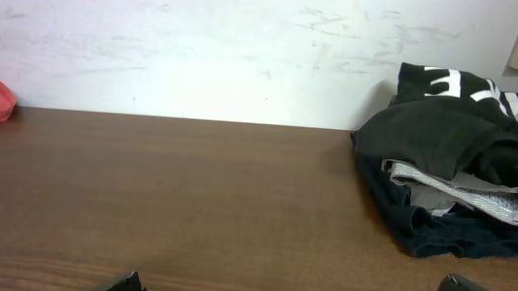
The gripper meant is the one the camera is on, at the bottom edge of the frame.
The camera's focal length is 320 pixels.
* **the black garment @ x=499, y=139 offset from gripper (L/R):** 23 cm right
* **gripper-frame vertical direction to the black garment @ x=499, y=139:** down
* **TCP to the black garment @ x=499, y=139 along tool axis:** 26 cm
